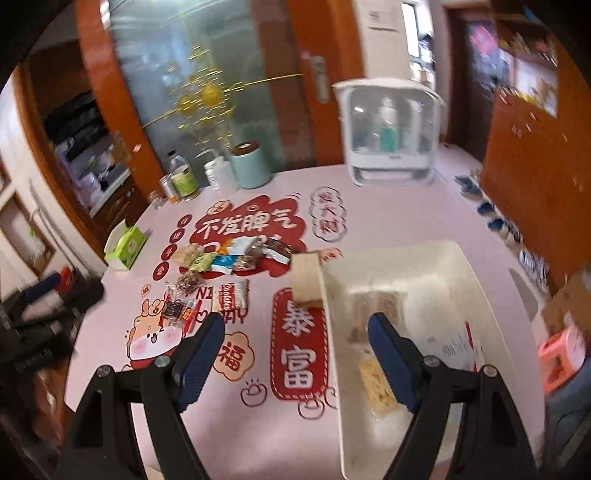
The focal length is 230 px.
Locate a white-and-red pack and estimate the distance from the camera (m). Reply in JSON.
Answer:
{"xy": [458, 343], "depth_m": 0.218}

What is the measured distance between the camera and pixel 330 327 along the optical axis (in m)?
0.267

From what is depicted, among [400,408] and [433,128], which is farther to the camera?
[433,128]

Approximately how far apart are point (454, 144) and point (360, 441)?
349.1 cm

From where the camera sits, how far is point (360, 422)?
0.239m

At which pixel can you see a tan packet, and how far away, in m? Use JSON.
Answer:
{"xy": [307, 281], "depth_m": 0.419}

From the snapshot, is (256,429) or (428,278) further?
(428,278)

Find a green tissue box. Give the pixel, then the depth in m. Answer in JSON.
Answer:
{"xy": [127, 244], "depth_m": 0.550}

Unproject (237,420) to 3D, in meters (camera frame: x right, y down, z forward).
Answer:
(-0.091, 0.258, 0.272)

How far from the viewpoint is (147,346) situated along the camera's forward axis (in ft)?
1.241

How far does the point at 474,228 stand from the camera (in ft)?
1.420

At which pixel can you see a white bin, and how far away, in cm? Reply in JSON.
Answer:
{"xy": [443, 273], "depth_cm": 35.9}

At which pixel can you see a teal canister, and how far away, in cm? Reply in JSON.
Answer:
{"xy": [250, 166], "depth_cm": 64.4}

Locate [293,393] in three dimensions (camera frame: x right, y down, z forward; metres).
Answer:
(-0.005, 0.210, 0.296)

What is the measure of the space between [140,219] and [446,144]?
3.434 m

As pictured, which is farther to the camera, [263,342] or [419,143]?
[419,143]

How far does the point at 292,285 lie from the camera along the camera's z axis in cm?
41.9

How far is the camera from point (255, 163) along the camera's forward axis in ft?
2.111

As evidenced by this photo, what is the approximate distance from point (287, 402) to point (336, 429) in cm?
8.6

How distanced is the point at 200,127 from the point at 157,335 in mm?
671

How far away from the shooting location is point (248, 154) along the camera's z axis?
61.6cm

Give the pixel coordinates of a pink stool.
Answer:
(562, 355)

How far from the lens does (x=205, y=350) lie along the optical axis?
0.298 ft
